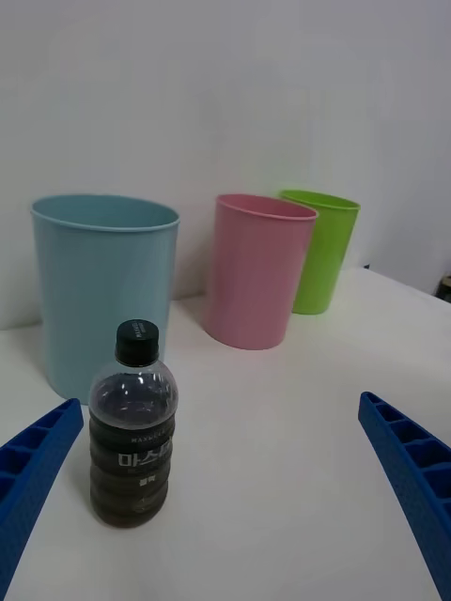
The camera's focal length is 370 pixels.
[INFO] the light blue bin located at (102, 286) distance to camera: 37.1 centimetres
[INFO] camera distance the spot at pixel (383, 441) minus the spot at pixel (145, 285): -26.2 centimetres
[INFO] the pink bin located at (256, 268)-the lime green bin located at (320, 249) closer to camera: the pink bin
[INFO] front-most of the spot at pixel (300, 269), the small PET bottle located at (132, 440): the small PET bottle located at (132, 440)
